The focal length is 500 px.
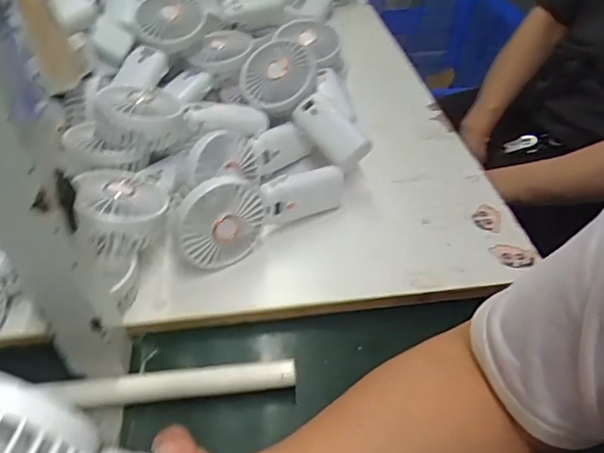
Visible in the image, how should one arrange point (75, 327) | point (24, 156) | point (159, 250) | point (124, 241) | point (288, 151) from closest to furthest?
point (24, 156), point (75, 327), point (124, 241), point (159, 250), point (288, 151)

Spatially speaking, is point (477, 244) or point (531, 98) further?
point (531, 98)

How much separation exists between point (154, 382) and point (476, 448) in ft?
0.77

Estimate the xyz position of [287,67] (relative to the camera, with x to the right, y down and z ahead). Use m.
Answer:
(-0.018, -0.181, 0.562)

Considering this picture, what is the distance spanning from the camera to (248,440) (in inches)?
15.83

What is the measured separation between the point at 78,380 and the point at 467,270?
1.160 feet

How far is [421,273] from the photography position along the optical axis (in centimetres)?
47.6

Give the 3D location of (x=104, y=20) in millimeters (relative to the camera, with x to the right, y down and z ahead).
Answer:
(-239, -249, 572)

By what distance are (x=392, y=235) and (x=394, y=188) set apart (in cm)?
7.0

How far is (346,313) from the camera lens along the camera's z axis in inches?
18.20

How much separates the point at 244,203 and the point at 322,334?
13.7cm

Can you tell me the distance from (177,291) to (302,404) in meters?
0.15

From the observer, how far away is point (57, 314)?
12.91 inches

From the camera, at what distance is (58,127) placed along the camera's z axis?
532 millimetres

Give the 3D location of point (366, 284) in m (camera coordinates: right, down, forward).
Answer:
(0.058, 0.053, 0.463)

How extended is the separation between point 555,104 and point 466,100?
25.0cm

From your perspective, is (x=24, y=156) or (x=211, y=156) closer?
(x=24, y=156)

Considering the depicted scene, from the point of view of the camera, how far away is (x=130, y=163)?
0.50 metres

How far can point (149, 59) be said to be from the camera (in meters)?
0.55

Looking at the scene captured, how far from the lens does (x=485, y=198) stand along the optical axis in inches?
21.66

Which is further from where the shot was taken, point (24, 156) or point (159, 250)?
point (159, 250)

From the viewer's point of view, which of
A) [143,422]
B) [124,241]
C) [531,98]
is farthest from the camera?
[531,98]

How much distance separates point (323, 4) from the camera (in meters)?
0.89
